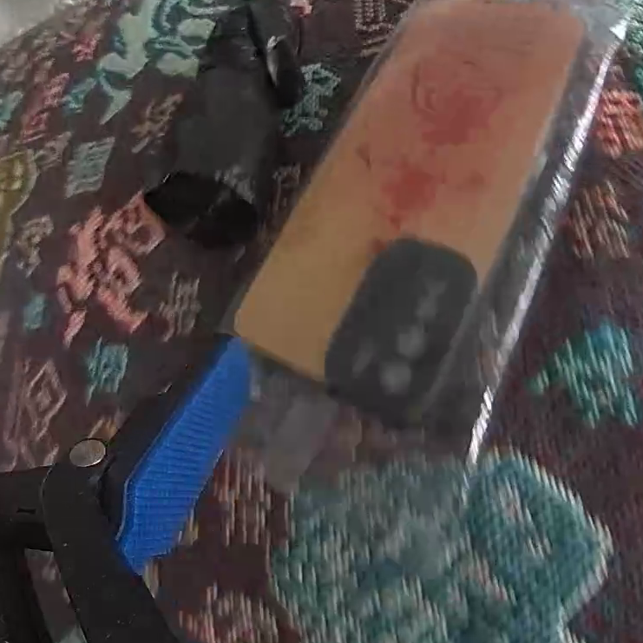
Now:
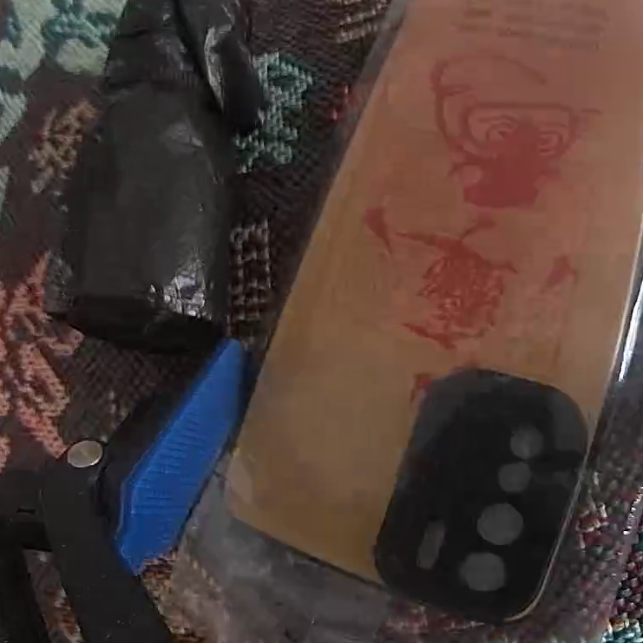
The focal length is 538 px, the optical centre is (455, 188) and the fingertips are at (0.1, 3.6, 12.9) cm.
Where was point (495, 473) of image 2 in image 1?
[413, 304]
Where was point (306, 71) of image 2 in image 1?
[338, 74]
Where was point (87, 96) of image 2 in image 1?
[180, 91]
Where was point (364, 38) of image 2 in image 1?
[378, 53]
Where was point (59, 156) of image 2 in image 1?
[156, 129]
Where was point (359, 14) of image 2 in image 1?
[377, 37]
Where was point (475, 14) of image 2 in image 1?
[445, 33]
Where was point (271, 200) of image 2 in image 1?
[303, 152]
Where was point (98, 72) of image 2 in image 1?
[190, 74]
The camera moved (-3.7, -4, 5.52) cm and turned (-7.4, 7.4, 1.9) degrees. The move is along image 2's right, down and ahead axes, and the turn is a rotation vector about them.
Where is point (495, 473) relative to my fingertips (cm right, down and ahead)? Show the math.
Match in image 1: (413, 304)
Lens distortion: too large to triangulate
Estimated depth ≈ 9.1 cm
Right of the camera ≈ 0.7 cm
Down from the camera ≈ 5.4 cm
Offset = (right, down, depth) - fingertips = (0.7, 5.4, 9.1) - (0.1, 3.6, 12.9) = (0.6, 1.8, -3.8) cm
Between the fingers? maybe
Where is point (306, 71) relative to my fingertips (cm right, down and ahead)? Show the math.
Match in image 1: (338, 74)
Lens distortion: small
With the camera's turn undone = (338, 74) rotated by (7.4, -7.4, -1.9) degrees = (251, -2)
Parallax in y = -2 - 71 = -73 px
Pixels from centre = -2 - 188 = -190 px
Depth = (focal length × move down - pixels from centre × move ahead) / parallax = (538 × (-4) - (-190) × 5.52) / (-73) = (-2152 - (-1048.8)) / (-73) = -1103.2 / (-73) = 15.1 cm
Right of the camera ≈ -4.4 cm
Down from the camera ≈ -3.4 cm
Offset = (right, down, depth) - fingertips = (-4.4, -3.4, 15.1) - (0.1, 3.6, 12.9) = (-4.5, -7.0, 2.2) cm
Between the fingers? no
